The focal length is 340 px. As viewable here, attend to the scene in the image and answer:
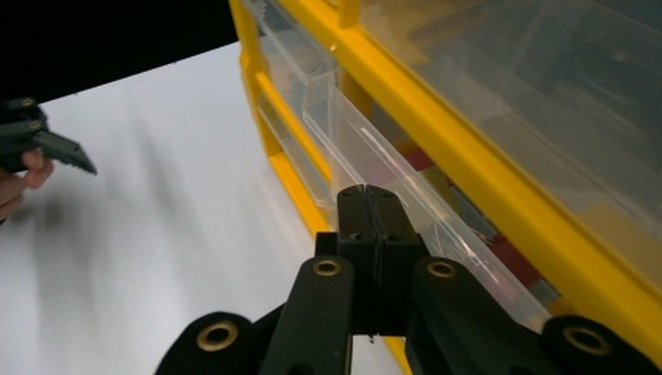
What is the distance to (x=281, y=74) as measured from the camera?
0.227 m

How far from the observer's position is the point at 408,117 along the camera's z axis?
0.341 feet

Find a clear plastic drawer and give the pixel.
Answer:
(405, 183)

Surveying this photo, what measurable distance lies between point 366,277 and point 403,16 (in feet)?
0.252

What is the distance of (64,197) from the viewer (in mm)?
346

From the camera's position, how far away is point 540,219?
7.8 centimetres

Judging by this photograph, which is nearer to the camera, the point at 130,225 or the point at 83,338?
the point at 83,338

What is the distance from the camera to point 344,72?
13.4 cm

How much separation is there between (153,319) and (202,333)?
0.268 meters

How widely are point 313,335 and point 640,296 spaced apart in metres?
0.066

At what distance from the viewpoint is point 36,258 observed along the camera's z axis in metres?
0.309

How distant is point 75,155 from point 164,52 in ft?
1.325

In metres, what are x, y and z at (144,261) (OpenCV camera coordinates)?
(-0.168, 0.067, 0.305)

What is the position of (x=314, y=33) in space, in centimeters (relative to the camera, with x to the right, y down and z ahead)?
(-0.6, -6.2, 13.7)

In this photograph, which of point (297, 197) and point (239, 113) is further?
point (239, 113)

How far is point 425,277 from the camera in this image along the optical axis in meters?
0.068

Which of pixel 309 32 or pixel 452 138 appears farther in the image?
pixel 309 32

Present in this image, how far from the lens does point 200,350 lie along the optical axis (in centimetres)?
5.1
